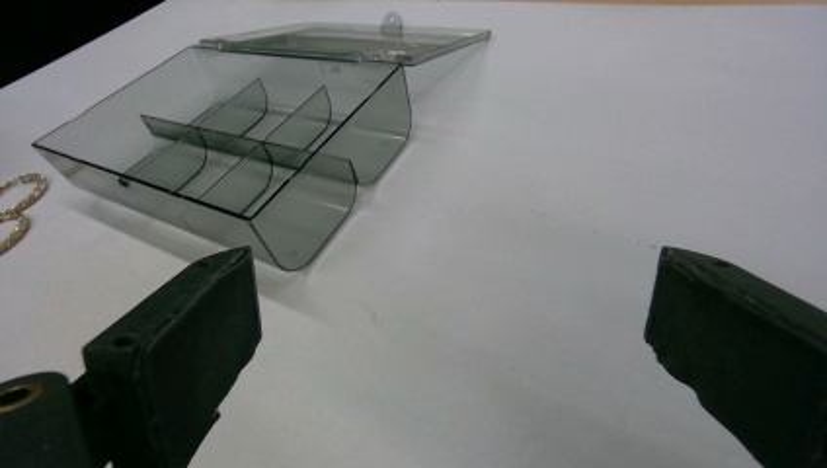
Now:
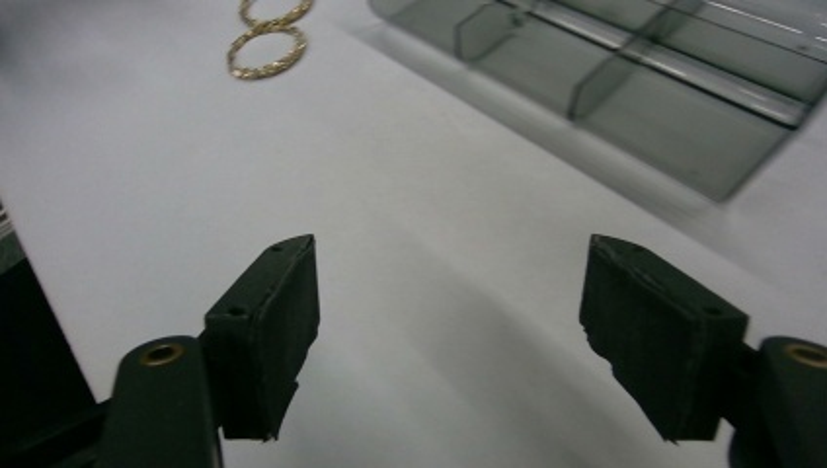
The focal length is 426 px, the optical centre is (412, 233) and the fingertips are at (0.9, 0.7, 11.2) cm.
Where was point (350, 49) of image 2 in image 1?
[67, 221]
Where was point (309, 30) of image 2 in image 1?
[35, 213]
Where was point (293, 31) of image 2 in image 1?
[20, 217]
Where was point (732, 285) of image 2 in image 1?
[298, 331]
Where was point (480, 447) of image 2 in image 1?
out of view
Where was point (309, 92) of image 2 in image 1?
[20, 265]
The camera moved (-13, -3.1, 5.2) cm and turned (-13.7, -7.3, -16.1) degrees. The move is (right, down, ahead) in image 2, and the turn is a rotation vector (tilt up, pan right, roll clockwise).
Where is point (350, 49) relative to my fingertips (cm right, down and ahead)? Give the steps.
Match in image 1: (67, 221)
Lens distortion: small
Without the rotation = (67, 221) rotated by (13.7, 7.3, 16.1) degrees = (161, 36)
Parallax in x = 161 - 350 = -189 px
Pixels from centre = 161 - 412 = -251 px
Depth = (focal length · move right - pixels from centre · move ahead) / parallax = (426 · (-13) - (-251) · 5.2) / (-189) = (-5538 - (-1305.2)) / (-189) = -4232.8 / (-189) = 22.4 cm
Right of the camera = (x - centre x) · depth / focal length = (350 - 412) · 22.4 / 426 = -3.3 cm
Down from the camera = (y - centre y) · depth / focal length = (49 - 233) · 22.4 / 426 = -9.7 cm
From the fingertips = (right, down, depth) - fingertips = (-3.3, -9.7, 22.4) - (0.9, 0.7, 11.2) = (-4.2, -10.4, 11.2) cm
Between the fingers? no
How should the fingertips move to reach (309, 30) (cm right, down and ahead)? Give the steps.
Match in image 1: (35, 213)
Lens distortion: small
Without the rotation = (35, 213) rotated by (13.7, 7.3, 16.1) degrees = (134, 21)
Parallax in x = 134 - 309 = -175 px
Pixels from centre = 134 - 412 = -278 px
Depth = (focal length · move right - pixels from centre · move ahead) / parallax = (426 · (-13) - (-278) · 5.2) / (-175) = (-5538 - (-1445.6)) / (-175) = -4092.4 / (-175) = 23.4 cm
Right of the camera ≈ -5.7 cm
Down from the camera ≈ -11.3 cm
From the fingertips = (right, down, depth) - fingertips = (-5.7, -11.3, 23.4) - (0.9, 0.7, 11.2) = (-6.6, -12.0, 12.2) cm
Between the fingers? no
